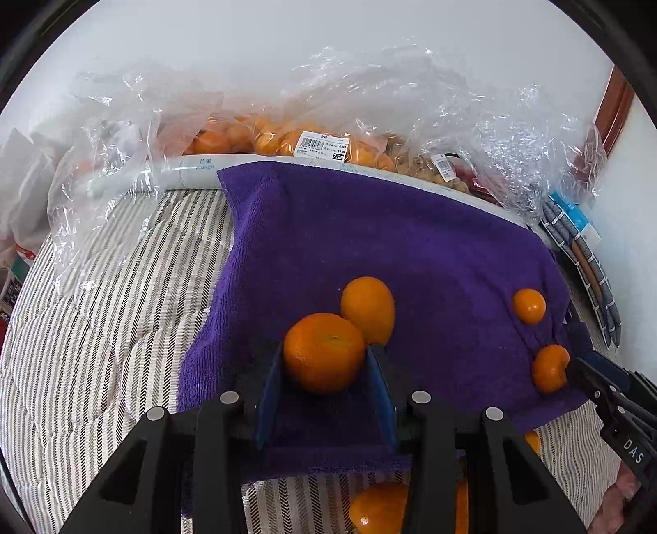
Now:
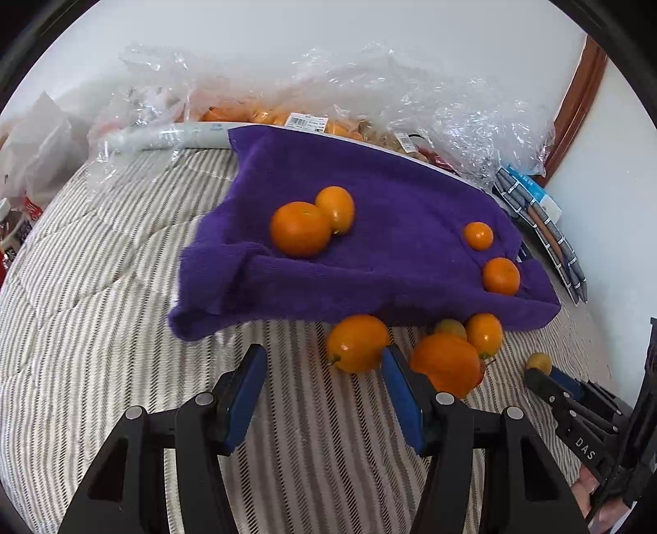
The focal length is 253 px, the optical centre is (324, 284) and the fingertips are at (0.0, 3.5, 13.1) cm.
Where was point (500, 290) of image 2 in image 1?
[547, 385]
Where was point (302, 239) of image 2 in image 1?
[329, 379]
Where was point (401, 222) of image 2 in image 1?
[446, 300]
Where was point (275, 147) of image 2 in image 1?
[280, 197]
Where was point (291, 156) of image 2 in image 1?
[304, 208]
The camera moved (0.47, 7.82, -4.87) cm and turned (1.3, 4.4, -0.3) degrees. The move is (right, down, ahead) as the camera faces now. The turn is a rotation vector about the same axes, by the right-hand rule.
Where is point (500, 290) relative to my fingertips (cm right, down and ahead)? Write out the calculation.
In image 1: (547, 385)
Lens distortion: too large to triangulate
Estimated depth ≈ 19.1 cm
Right of the camera ≈ 16.1 cm
Down from the camera ≈ 0.5 cm
From the fingertips = (right, down, depth) − fingertips = (16.1, 0.5, 19.1) − (0.0, 3.5, 13.1) = (16.1, -3.0, 6.0) cm
Between the fingers? no
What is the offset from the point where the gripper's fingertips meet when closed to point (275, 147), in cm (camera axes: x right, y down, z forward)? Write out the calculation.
In image 1: (280, 197)
Lens distortion: too large to triangulate
Estimated depth ≈ 22.0 cm
Right of the camera ≈ -4.8 cm
Down from the camera ≈ -13.5 cm
From the fingertips = (right, down, depth) − fingertips = (-4.8, -13.5, 22.0) − (0.0, 3.5, 13.1) = (-4.8, -17.0, 8.9) cm
Between the fingers? no
